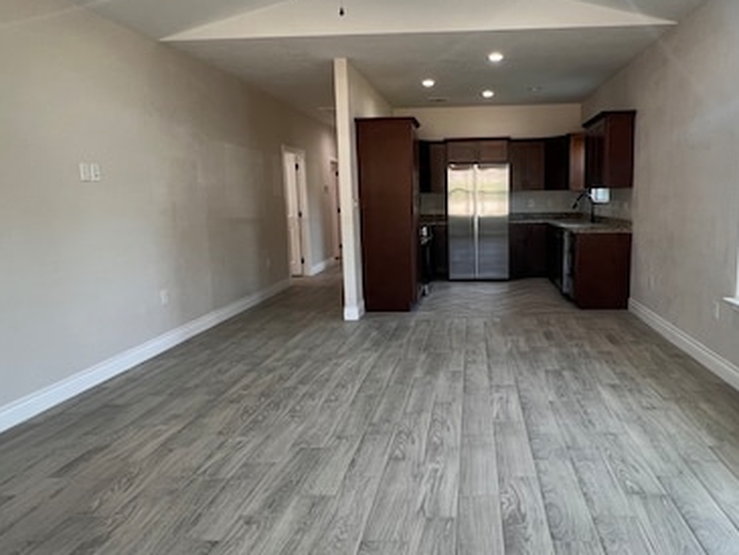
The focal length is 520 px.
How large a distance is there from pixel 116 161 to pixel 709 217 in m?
4.54

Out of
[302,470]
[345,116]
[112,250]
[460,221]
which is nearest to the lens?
[302,470]

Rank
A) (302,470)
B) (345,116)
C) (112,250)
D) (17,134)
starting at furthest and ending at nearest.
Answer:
(345,116) → (112,250) → (17,134) → (302,470)

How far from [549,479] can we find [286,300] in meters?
5.00

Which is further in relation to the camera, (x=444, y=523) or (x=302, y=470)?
(x=302, y=470)

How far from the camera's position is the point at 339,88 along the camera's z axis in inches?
211

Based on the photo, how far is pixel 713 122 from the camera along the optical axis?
11.1 feet

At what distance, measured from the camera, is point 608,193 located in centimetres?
627

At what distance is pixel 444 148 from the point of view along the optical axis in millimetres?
7646

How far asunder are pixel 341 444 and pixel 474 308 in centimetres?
332

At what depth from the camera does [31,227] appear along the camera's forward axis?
3.63 m

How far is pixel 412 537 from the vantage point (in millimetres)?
2030

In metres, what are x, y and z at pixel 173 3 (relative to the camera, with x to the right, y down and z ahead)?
(-1.42, -2.08, 4.15)

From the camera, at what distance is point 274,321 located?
5.83m

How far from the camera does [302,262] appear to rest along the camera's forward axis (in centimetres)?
888

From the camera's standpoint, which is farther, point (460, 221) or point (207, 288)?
point (460, 221)

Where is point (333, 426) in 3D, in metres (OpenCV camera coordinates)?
(-0.17, 0.86, 3.09)

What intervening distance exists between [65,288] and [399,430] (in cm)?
253

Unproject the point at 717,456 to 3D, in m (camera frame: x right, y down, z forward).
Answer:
(1.74, 0.89, 2.33)

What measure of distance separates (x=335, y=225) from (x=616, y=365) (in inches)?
301

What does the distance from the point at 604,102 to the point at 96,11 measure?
5592mm

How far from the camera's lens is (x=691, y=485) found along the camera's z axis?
2134 mm

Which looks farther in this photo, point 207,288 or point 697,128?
point 207,288
